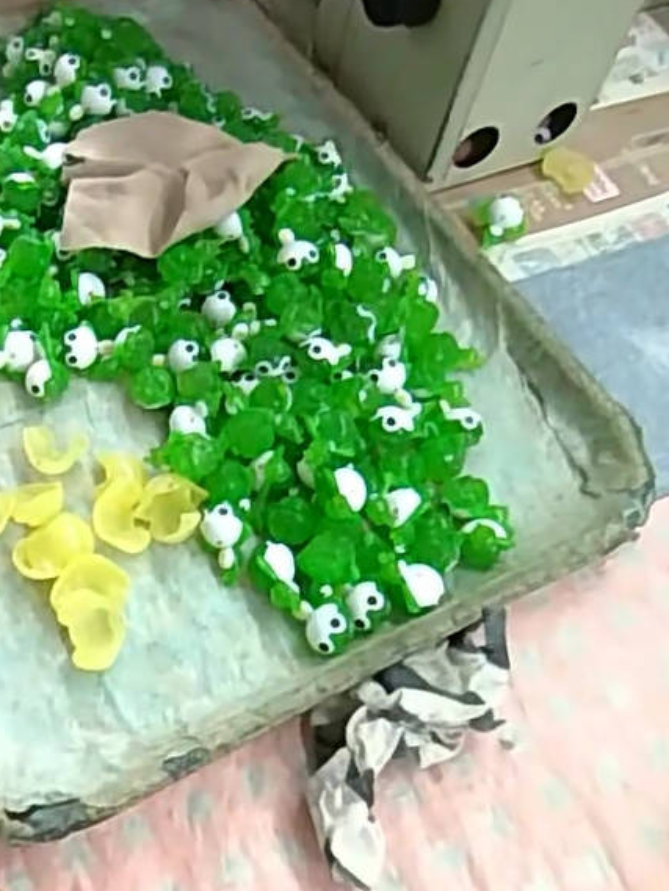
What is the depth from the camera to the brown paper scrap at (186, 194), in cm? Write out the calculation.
Edges: (67, 146), (283, 162)
Physical size parallel to the image plane ≈ 8.5 cm
Apparent size = √((283 - 67)² + (162 - 146)²) = 217 px
Focal length ≈ 950 px
Depth = focal length · physical size / apparent size = 950 · 8.5 / 217 = 37.2 cm
